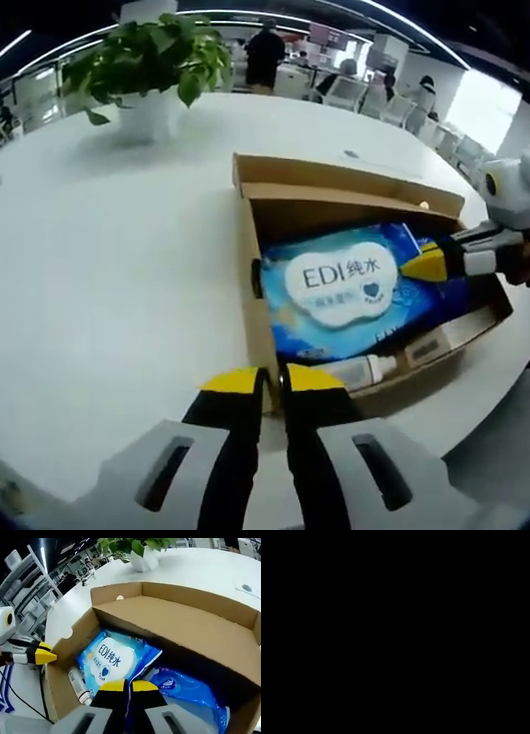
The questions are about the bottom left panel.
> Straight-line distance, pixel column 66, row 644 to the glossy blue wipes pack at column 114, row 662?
Around 12 cm.
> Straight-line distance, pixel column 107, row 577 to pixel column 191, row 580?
Around 60 cm.
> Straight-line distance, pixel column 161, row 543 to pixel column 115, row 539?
Around 20 cm.
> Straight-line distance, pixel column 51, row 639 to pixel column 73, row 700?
Around 43 cm.
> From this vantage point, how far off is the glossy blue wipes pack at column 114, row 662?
I'd say 15 cm.
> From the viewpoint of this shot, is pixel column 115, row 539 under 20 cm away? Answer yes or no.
No
